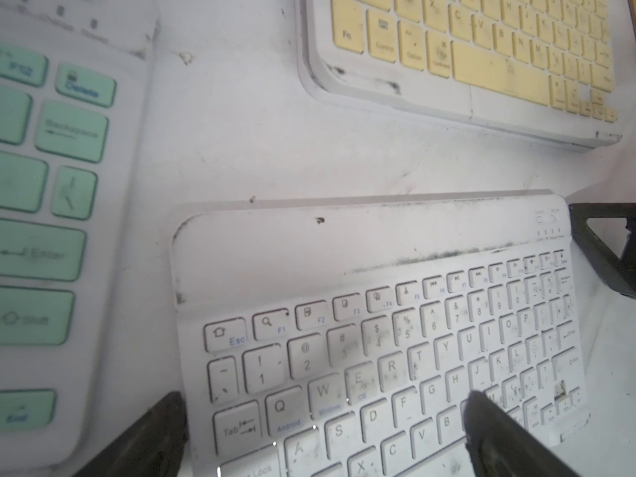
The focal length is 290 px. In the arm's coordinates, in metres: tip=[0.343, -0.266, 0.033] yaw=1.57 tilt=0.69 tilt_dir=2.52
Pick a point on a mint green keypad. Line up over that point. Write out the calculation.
Mint green keypad: pixel (6, 177)
Spot straight below the gripper: (311, 393)
Gap right in the image ~ -0.089 m
Gap up in the image ~ 0.068 m
Image right, in the arm's axes = (cos(yaw), sin(yaw)) = (cos(1.57), sin(1.57)) = (0.001, 1.000)
Image up, in the arm's axes = (-sin(yaw), cos(yaw)) = (-1.000, 0.001)
Move = gap right * image right + gap up * image up = -0.089 * (0.001, 1.000) + 0.068 * (-1.000, 0.001) = (-0.068, -0.089) m
New position = tip + move = (0.343, -0.266) + (-0.068, -0.089) = (0.275, -0.355) m
Distance to move = sqrt((-0.068)**2 + (-0.089)**2) = 0.112 m
Already lined up (within 0.02 m)? 0.112 >= 0.02, so no
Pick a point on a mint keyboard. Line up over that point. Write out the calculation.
Mint keyboard: pixel (31, 110)
Spot straight below the gripper: (311, 393)
Gap right in the image ~ -0.085 m
Gap up in the image ~ 0.087 m
Image right, in the arm's axes = (cos(yaw), sin(yaw)) = (cos(1.57), sin(1.57)) = (0.001, 1.000)
Image up, in the arm's axes = (-sin(yaw), cos(yaw)) = (-1.000, 0.001)
Move = gap right * image right + gap up * image up = -0.085 * (0.001, 1.000) + 0.087 * (-1.000, 0.001) = (-0.087, -0.085) m
New position = tip + move = (0.343, -0.266) + (-0.087, -0.085) = (0.256, -0.351) m
Distance to move = sqrt((-0.087)**2 + (-0.085)**2) = 0.122 m
Already lined up (within 0.02 m)? 0.122 >= 0.02, so no
